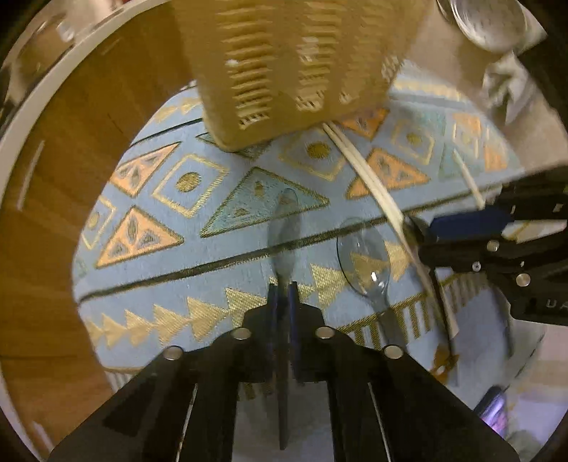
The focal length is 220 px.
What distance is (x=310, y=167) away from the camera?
15.9cm

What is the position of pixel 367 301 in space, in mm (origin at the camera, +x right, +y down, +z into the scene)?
(54, 45, 130)

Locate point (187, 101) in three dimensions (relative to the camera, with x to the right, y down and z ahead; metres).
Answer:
(-0.098, -0.134, 0.183)

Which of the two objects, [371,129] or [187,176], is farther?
[371,129]

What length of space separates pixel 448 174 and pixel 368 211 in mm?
109

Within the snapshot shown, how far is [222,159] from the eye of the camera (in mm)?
160

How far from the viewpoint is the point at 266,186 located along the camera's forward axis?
0.153 m

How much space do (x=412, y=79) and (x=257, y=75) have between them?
25.4 cm

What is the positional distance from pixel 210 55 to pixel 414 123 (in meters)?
0.205

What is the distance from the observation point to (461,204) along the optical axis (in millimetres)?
156

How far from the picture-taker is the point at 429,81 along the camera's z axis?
223 mm

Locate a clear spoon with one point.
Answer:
(285, 235)

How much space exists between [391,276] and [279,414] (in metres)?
0.120

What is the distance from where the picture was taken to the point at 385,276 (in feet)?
0.445

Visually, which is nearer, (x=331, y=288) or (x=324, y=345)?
(x=324, y=345)

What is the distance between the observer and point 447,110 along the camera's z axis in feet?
0.662

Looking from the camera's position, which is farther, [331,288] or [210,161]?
[210,161]

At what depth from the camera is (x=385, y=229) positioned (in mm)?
146
